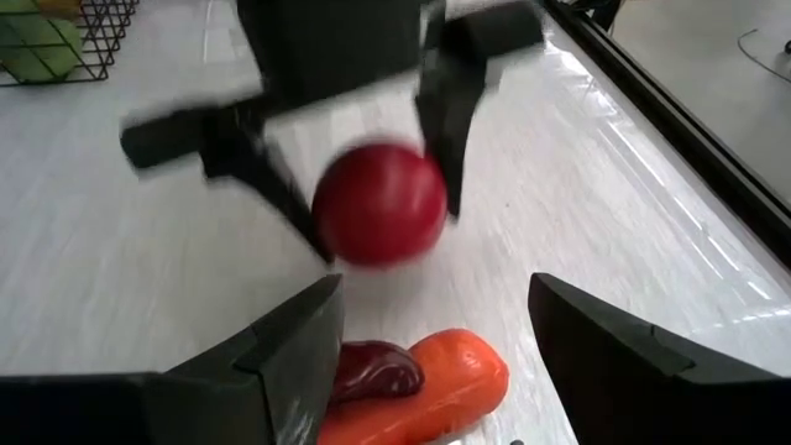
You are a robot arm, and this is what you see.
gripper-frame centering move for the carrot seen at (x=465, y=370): right by 0.7 inches and down by 2.5 inches
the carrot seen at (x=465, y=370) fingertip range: 3.2 inches
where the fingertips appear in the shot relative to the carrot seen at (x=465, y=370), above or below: above
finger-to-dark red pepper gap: 2.6 inches
